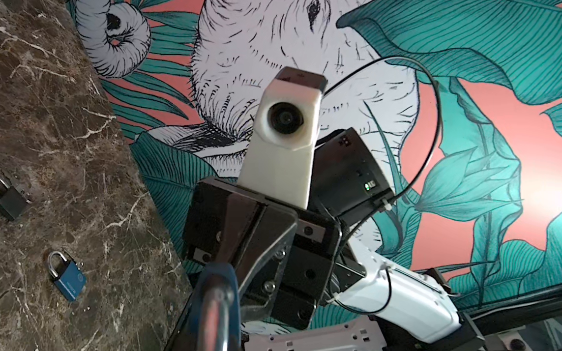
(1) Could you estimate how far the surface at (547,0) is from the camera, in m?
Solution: Roughly 0.713 meters.
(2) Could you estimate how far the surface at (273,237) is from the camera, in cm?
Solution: Roughly 19.5 centimeters.
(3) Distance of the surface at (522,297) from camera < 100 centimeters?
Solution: Yep.
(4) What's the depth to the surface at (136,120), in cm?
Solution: Roughly 75.3 centimeters.
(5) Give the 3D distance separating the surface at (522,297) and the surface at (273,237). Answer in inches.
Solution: Roughly 32.7 inches.
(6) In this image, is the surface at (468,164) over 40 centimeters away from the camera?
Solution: Yep.
